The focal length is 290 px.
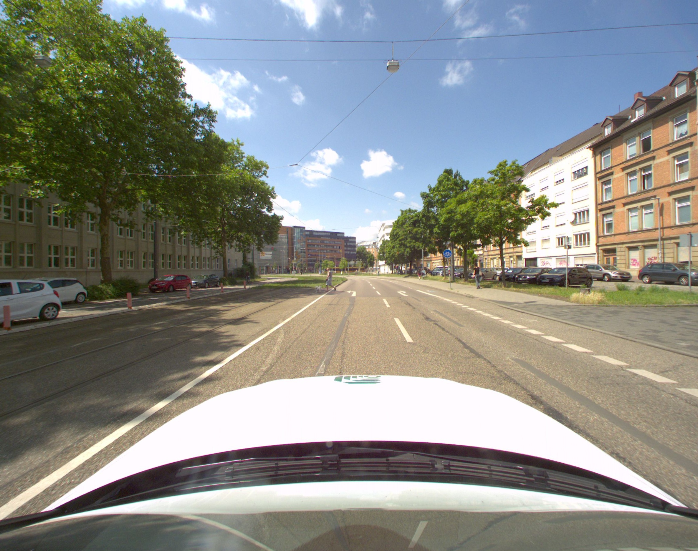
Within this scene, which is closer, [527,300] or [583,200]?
[527,300]

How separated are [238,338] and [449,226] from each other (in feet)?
76.3

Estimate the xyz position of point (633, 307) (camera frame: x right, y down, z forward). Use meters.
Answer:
(10.69, 1.19, 10.60)

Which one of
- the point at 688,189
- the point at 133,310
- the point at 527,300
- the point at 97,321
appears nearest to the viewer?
the point at 97,321

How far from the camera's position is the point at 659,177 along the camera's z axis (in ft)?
80.5

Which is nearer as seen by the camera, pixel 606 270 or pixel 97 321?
pixel 97 321

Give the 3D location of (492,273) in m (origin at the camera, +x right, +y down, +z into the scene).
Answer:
(17.05, -0.28, 33.58)

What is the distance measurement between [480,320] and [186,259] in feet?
148

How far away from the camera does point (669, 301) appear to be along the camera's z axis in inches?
444

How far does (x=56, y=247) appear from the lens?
27200 millimetres

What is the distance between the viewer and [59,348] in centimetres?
627

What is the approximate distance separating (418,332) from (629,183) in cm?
3443

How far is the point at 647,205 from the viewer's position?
25763 mm

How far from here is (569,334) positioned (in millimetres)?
6777

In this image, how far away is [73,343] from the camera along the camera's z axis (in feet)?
21.7

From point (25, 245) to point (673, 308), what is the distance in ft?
130

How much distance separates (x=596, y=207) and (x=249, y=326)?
3909 cm

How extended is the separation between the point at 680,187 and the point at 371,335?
3244cm

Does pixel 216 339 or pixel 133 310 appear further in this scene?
pixel 133 310

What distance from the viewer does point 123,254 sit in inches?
1261

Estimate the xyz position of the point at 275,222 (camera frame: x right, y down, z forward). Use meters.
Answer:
(-9.14, -6.60, 35.60)

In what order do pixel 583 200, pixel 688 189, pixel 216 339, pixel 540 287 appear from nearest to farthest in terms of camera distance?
pixel 216 339
pixel 540 287
pixel 688 189
pixel 583 200

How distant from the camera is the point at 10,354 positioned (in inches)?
234
